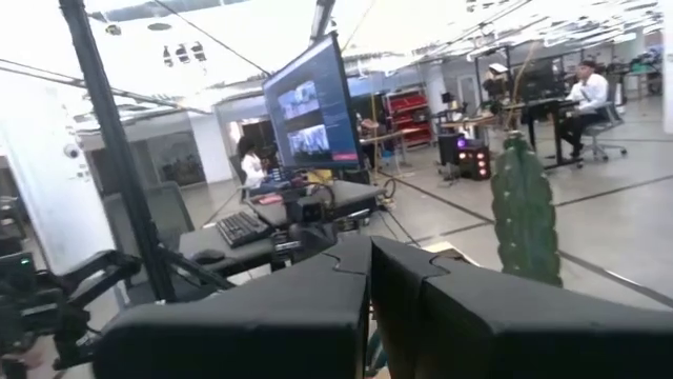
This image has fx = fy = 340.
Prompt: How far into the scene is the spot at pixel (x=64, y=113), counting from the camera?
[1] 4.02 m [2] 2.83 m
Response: [1]

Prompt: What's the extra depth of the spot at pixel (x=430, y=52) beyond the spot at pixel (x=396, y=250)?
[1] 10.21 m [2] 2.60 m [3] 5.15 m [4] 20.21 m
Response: [3]

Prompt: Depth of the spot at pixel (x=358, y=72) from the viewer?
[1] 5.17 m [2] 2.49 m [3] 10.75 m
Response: [1]

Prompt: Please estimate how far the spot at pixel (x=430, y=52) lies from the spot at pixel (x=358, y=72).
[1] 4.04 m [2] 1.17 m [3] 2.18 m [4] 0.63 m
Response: [2]

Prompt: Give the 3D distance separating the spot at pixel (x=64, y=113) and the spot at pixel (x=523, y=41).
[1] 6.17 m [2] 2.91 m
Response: [1]

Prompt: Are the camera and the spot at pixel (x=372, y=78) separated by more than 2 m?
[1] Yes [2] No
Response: [1]

